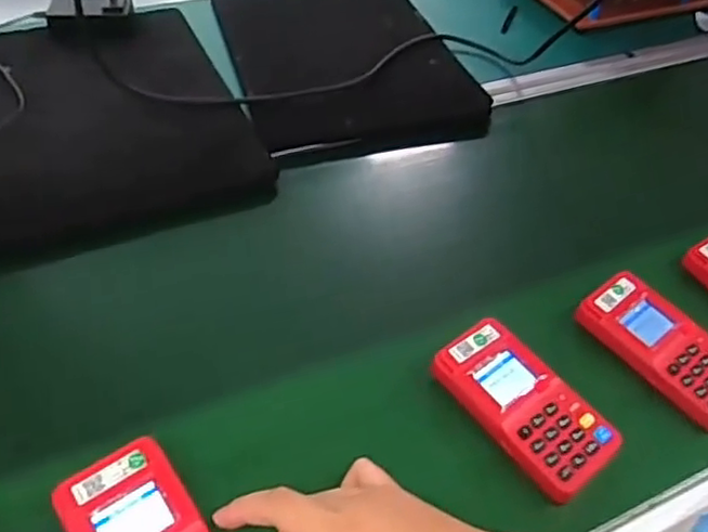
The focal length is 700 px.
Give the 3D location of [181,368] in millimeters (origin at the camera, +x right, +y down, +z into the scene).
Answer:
(-115, 67, 486)

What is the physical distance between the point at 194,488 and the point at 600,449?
252 mm

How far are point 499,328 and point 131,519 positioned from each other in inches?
10.33

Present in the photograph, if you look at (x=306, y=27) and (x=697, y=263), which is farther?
(x=306, y=27)

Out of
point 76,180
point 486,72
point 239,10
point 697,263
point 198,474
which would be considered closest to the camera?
point 198,474

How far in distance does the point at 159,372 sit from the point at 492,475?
235 mm

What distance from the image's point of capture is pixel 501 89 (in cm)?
74.8

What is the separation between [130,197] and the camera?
0.680 metres

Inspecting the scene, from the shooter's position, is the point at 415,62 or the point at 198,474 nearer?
the point at 198,474

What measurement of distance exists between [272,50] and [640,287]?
0.487 m

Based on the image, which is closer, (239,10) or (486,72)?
(486,72)

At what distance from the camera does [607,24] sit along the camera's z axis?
853mm

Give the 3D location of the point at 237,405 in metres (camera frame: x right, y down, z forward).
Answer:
(-0.075, 0.089, 0.469)

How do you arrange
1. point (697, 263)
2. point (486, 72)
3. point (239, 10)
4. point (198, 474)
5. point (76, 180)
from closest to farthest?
point (198, 474) < point (697, 263) < point (76, 180) < point (486, 72) < point (239, 10)

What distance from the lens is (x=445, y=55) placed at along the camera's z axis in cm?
78.3

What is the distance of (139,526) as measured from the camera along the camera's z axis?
408 mm

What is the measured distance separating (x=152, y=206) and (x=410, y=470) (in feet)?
1.246

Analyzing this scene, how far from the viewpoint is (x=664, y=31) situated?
2.822 feet

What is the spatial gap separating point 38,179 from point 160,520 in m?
0.369

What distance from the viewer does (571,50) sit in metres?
0.833

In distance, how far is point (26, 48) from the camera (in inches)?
28.97

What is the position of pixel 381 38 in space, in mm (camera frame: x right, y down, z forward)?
(34, -275, 814)

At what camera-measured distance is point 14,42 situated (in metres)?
0.740
